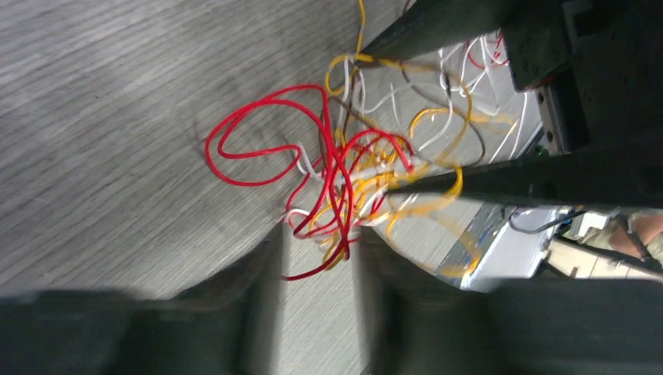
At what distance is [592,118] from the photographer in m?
0.125

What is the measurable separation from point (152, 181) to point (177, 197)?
1.2cm

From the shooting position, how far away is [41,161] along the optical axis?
0.105 meters

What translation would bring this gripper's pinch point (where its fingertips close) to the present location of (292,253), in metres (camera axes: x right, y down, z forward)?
(-0.020, 0.021, 0.053)

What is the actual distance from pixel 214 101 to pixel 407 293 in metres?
0.110

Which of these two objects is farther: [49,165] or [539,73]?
[539,73]

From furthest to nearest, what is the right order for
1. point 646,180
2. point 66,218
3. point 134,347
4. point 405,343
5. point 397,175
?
point 397,175, point 66,218, point 646,180, point 405,343, point 134,347

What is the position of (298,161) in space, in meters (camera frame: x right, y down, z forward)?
(-0.018, -0.015, 0.183)

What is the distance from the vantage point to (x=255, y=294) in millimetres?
81

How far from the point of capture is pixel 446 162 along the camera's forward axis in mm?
321

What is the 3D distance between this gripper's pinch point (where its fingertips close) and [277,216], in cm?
4.4

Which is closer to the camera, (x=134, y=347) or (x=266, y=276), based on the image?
(x=134, y=347)

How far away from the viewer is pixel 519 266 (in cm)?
76.1

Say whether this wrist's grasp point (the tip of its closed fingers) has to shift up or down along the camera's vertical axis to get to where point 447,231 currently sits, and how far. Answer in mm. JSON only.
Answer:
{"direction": "down", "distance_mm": 30}

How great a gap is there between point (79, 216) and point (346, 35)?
148 millimetres

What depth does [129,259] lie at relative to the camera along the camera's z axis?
0.133 meters

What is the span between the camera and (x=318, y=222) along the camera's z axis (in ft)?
0.686

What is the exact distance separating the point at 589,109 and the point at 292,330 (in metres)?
0.201

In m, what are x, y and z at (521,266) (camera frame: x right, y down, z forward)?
(0.447, 0.184, 0.788)

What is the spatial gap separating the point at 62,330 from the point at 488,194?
0.141 metres

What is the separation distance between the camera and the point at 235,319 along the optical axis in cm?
6.3

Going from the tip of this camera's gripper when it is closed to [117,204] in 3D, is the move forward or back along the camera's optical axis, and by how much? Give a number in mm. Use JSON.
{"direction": "back", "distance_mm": 25}

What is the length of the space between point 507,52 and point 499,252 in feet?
1.570

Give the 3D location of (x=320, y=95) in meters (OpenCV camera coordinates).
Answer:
(-0.006, -0.050, 0.181)

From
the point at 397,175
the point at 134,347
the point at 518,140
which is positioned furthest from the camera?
the point at 518,140

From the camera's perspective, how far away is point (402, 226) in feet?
0.970
